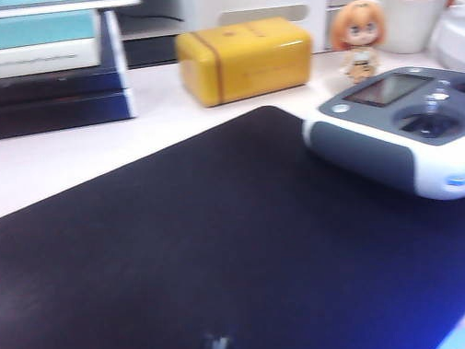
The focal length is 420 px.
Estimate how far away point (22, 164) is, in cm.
37.5
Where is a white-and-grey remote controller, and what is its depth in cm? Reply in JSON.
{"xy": [426, 132], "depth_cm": 30.3}
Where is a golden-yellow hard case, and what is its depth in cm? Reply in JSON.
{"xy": [244, 59], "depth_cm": 44.1}
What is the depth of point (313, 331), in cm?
23.5
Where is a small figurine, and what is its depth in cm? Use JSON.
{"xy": [362, 33], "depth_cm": 42.9}
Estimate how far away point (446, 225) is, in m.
0.301
